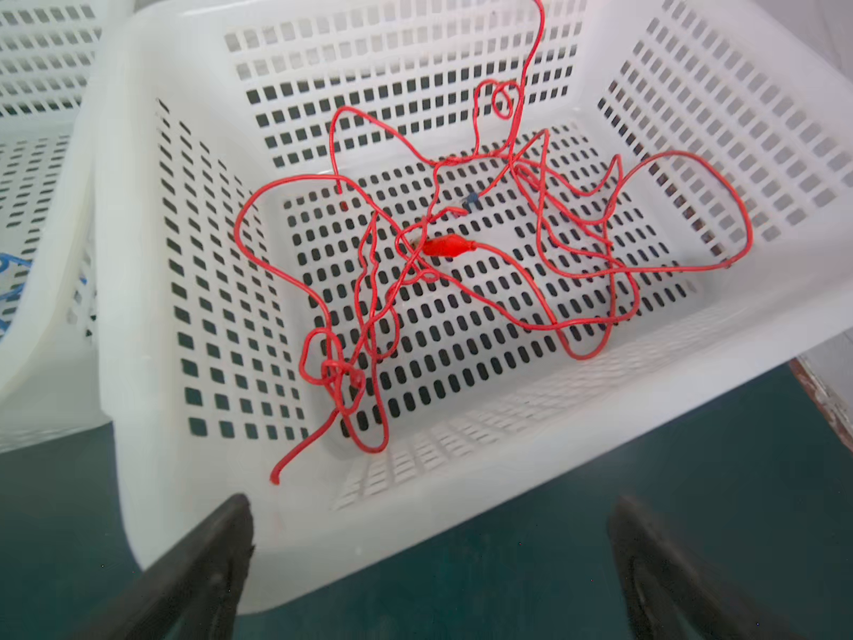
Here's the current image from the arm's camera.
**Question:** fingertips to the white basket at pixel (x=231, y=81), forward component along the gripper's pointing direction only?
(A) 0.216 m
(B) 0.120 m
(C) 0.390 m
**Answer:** A

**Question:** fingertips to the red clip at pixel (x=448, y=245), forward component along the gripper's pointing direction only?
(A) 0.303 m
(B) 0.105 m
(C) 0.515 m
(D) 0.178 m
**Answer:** D

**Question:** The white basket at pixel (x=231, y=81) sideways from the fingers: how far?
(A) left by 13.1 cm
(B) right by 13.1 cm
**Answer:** A

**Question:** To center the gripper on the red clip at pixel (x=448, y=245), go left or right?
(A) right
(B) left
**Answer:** A

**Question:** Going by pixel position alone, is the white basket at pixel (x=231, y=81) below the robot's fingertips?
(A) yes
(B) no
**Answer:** B

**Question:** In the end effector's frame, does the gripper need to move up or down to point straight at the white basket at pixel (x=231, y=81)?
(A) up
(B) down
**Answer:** A

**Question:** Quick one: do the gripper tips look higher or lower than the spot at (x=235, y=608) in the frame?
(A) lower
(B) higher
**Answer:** B

